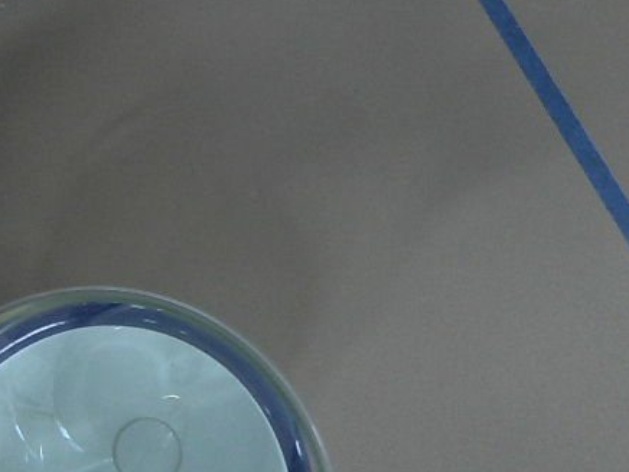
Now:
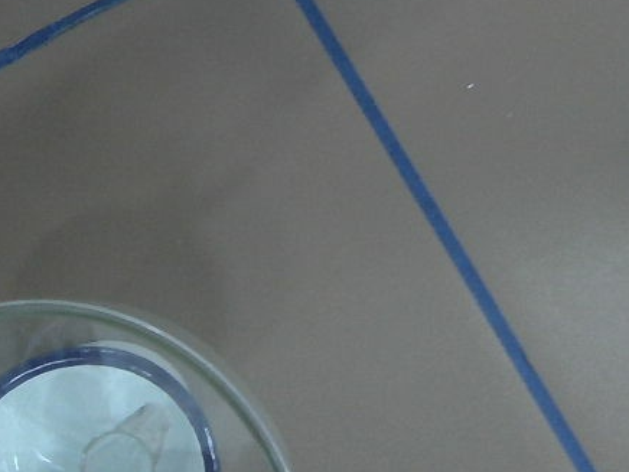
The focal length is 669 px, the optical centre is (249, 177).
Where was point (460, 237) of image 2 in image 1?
out of view
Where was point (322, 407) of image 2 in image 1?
[438, 426]
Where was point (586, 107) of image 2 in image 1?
out of view
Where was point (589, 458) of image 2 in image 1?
out of view
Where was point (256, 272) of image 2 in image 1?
[352, 237]
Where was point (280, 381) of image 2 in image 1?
[381, 386]
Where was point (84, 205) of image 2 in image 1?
[134, 141]
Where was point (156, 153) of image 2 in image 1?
[227, 80]
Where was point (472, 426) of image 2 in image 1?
out of view
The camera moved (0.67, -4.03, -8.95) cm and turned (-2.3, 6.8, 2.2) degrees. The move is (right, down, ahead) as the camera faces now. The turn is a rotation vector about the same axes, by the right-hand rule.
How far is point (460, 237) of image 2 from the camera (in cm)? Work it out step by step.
Same point in image 1: out of view, so can't triangulate
Estimated depth ≈ 39.3 cm
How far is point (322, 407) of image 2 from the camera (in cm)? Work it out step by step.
Same point in image 1: (438, 426)
Lens distortion: small
Without the rotation = (438, 426) rotated by (2.3, -6.8, -2.2) degrees = (361, 384)
Shift in x = 361 - 322 = 39 px
Pixels from centre = 361 - 249 = 112 px
Depth = (focal length × move right - pixels from centre × move ahead) / shift = (669 × 0.67 - 112 × (-8.95)) / 39 = (448.23 - (-1002.4)) / 39 = 1450.63 / 39 = 37.2 cm
